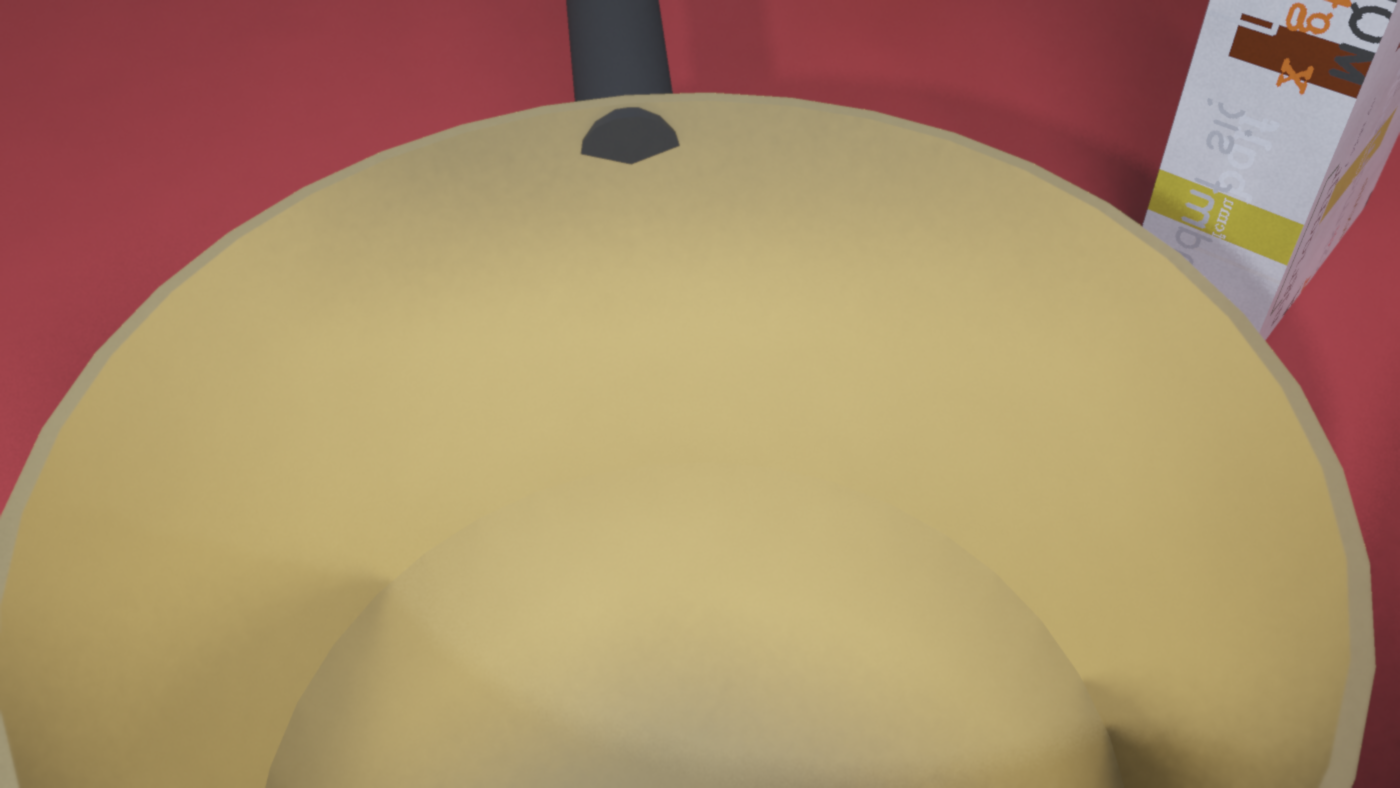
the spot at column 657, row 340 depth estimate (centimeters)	30.2
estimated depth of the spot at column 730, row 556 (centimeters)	31.1
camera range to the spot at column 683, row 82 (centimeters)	47.5
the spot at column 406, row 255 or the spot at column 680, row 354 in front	spot at column 406, row 255
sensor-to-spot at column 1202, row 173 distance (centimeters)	33.2
